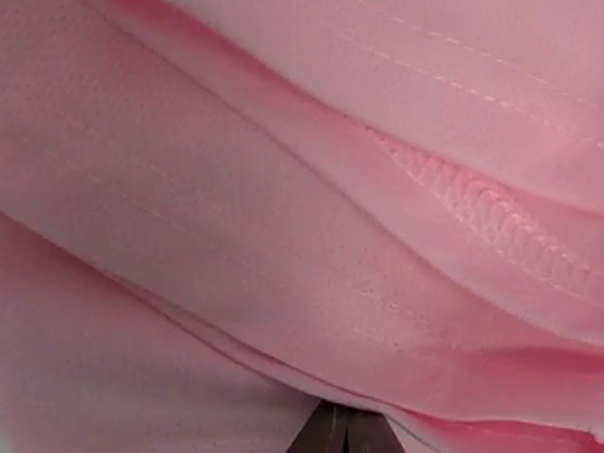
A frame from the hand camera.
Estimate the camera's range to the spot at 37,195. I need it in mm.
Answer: Roughly 134mm.
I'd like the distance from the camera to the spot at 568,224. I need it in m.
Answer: The spot at 568,224 sits about 0.149m away.
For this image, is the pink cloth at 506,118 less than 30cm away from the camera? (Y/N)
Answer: Y
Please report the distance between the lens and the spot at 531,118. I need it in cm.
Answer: I'd say 14.4cm.
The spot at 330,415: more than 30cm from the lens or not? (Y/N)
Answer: N
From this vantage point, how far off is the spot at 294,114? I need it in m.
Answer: 0.139m from the camera.
